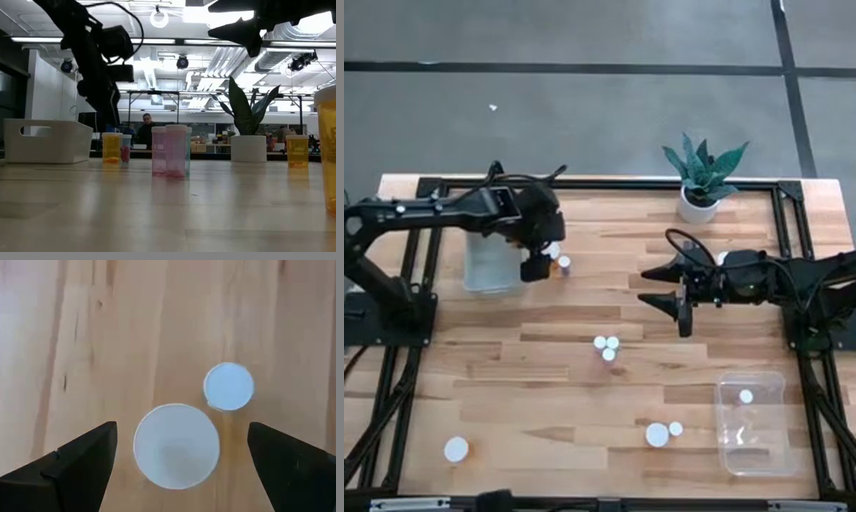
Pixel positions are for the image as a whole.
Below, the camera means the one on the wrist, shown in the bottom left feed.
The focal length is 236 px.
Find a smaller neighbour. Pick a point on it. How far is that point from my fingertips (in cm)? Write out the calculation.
Where the fingertips would meet: pixel (188, 433), depth: about 11.0 cm
Smaller neighbour: pixel (229, 386), depth: about 12.8 cm
Ahead = object depth - fingertip depth = 12.8 - 11.0 = 1.8 cm
Right of the fingertips: about 2.4 cm
Down from the fingertips: about -2.2 cm
Straight-line distance = sqrt(ahead^2 + right^2 + down^2) = sqrt(1.8^2 + 2.4^2 + (-2.2)^2) = 3.7 cm
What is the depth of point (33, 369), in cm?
20.5
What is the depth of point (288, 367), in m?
0.18
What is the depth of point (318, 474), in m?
0.07
